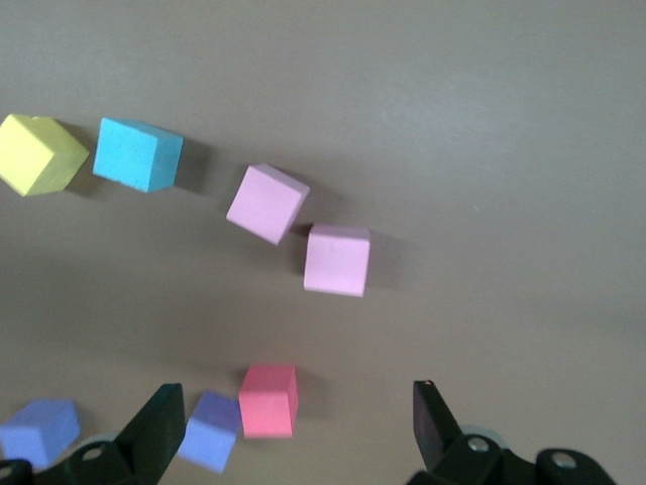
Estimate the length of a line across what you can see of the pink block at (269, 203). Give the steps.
Actual size ≈ 6.3 cm
Endpoints: (240, 188), (295, 217)
Apparent size = √((295 − 240)² + (217 − 188)²) = 62 px
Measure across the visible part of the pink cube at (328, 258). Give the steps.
Actual size ≈ 6.3 cm
Endpoints: (306, 256), (367, 263)
Apparent size = √((367 − 306)² + (263 − 256)²) = 61 px
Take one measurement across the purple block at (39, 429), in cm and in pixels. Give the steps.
Actual size ≈ 8.2 cm
Endpoints: (22, 408), (59, 455)
Apparent size = √((59 − 22)² + (455 − 408)²) = 60 px
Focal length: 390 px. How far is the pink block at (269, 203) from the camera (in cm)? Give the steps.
Depth = focal length × actual size ÷ apparent size = 390 × 6.3 ÷ 62 = 39.6 cm
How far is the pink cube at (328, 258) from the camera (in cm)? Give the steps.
Depth = focal length × actual size ÷ apparent size = 390 × 6.3 ÷ 61 = 40.3 cm
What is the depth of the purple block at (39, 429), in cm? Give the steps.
Depth = focal length × actual size ÷ apparent size = 390 × 8.2 ÷ 60 = 53.3 cm
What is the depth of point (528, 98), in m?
0.397
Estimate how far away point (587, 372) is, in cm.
46.8
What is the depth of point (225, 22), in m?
0.407
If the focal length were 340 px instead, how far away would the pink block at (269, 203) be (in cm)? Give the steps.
Depth = focal length × actual size ÷ apparent size = 340 × 6.3 ÷ 62 = 34.5 cm
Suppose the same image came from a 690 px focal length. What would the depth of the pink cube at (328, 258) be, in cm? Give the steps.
Depth = focal length × actual size ÷ apparent size = 690 × 6.3 ÷ 61 = 71.3 cm
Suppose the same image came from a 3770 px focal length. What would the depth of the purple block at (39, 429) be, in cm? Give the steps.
Depth = focal length × actual size ÷ apparent size = 3770 × 8.2 ÷ 60 = 515.2 cm
